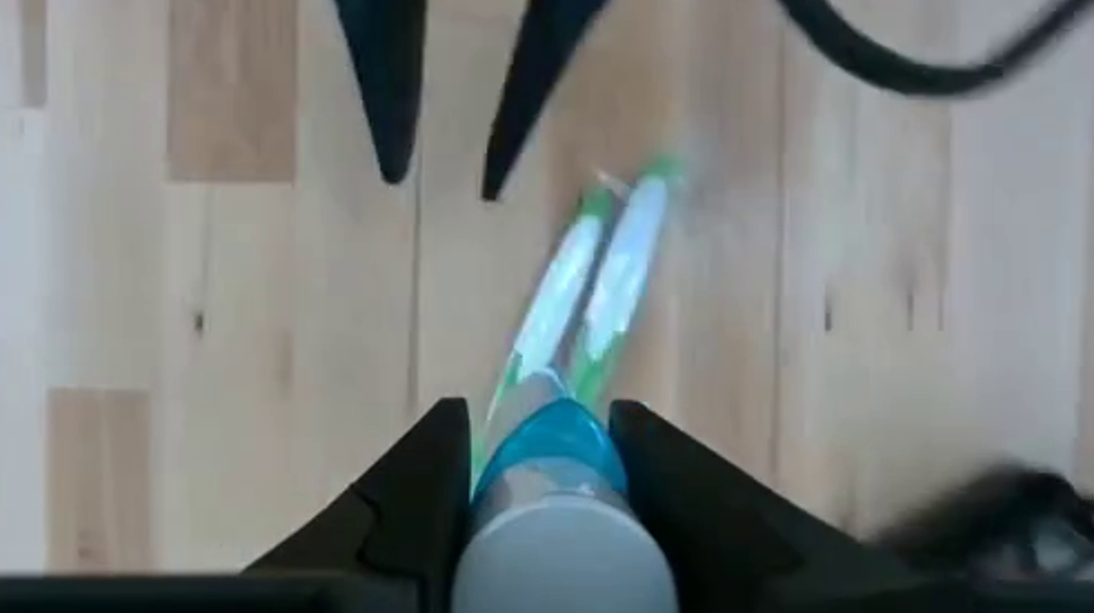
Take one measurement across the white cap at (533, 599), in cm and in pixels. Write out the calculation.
Actual size ≈ 2.1 cm
Endpoints: (452, 599), (674, 599)
Size in the image = 674 - 452 = 222 px
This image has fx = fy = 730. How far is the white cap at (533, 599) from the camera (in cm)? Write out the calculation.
Distance = focal length · actual size / size in the image = 730 · 2.1 / 222 = 6.9 cm
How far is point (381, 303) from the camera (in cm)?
24.9
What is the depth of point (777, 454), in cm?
24.2
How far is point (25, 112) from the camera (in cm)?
25.4
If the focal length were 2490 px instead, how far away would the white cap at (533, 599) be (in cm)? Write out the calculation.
Distance = focal length · actual size / size in the image = 2490 · 2.1 / 222 = 23.6 cm
